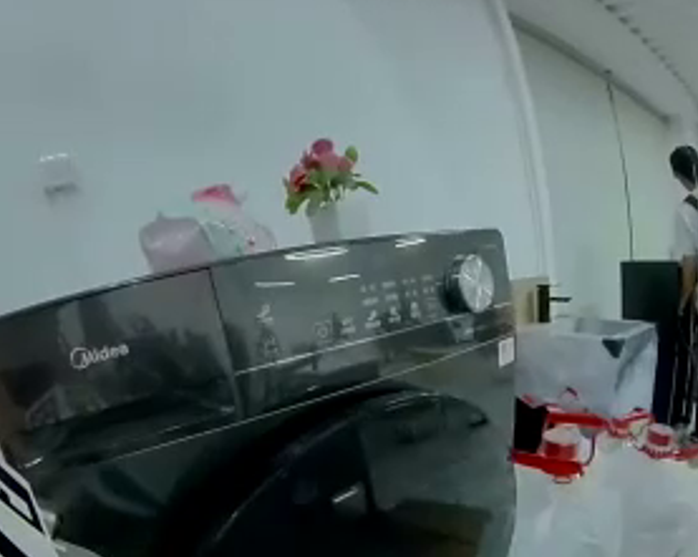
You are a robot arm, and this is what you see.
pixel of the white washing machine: Not in this picture
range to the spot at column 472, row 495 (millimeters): 397
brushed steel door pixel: Brushed steel door not visible
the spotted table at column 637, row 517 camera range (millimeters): Not in frame
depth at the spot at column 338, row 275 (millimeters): 357
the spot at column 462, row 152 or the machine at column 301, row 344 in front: machine at column 301, row 344
